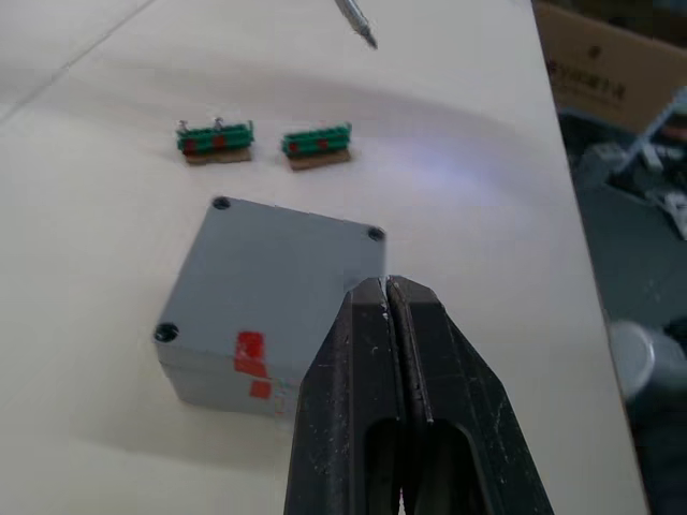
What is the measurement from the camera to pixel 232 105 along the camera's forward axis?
12.01 inches

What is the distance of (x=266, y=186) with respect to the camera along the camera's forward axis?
264mm

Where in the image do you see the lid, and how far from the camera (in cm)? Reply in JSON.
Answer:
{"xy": [280, 280], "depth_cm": 15.8}

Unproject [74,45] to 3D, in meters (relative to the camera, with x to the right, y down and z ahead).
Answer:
(-0.207, -0.162, 0.321)

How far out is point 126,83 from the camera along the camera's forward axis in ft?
0.99

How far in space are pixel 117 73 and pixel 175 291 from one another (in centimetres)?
24.2

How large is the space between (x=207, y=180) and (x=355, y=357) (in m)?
0.22

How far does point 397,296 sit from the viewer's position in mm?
78

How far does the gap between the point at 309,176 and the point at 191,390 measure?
0.16m

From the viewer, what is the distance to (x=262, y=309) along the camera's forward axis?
0.15 meters

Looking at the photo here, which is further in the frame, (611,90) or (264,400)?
(611,90)

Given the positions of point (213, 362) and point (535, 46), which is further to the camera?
point (535, 46)

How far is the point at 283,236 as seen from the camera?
0.561ft

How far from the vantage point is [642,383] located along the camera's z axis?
13.38 inches

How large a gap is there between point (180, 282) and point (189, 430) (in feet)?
0.21

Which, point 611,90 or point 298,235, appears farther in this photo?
point 611,90

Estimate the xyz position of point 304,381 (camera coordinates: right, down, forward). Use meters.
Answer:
(-0.006, 0.020, 0.068)

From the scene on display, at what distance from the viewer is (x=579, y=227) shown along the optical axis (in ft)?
0.93
